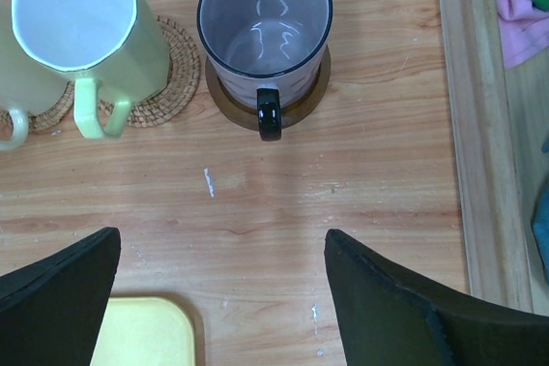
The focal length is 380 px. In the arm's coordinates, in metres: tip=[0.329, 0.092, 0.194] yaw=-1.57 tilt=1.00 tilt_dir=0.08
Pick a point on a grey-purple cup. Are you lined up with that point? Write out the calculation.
Grey-purple cup: pixel (265, 26)
Going straight down, the gripper lands at: (252, 238)
Error right in the picture ≈ 0.013 m
Error up in the picture ≈ 0.178 m
Picture right, in the arm's axes = (cos(yaw), sin(yaw)) = (cos(-1.57), sin(-1.57)) = (0.001, -1.000)
Picture up, in the arm's axes = (-sin(yaw), cos(yaw)) = (1.000, 0.001)
Move = error right × picture right + error up × picture up = 0.013 × (0.001, -1.000) + 0.178 × (1.000, 0.001) = (0.178, -0.013) m
Target = tip + move = (0.329, 0.092) + (0.178, -0.013) = (0.507, 0.079) m
Length of the move = √(0.178² + (-0.013)²) = 0.178 m
Lined up (within 0.02 m)? 0.178 ≥ 0.02, so no
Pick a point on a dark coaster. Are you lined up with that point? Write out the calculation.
Dark coaster: pixel (309, 103)
Going straight down, the gripper lands at: (252, 238)
Error right in the picture ≈ 0.050 m
Error up in the picture ≈ 0.115 m
Picture right, in the arm's axes = (cos(yaw), sin(yaw)) = (cos(-1.57), sin(-1.57)) = (0.001, -1.000)
Picture up, in the arm's axes = (-sin(yaw), cos(yaw)) = (1.000, 0.001)
Move = error right × picture right + error up × picture up = 0.050 × (0.001, -1.000) + 0.115 × (1.000, 0.001) = (0.115, -0.050) m
Target = tip + move = (0.329, 0.092) + (0.115, -0.050) = (0.444, 0.042) m
Length of the move = √(0.115² + (-0.050)²) = 0.125 m
Lined up (within 0.02 m)? 0.125 ≥ 0.02, so no
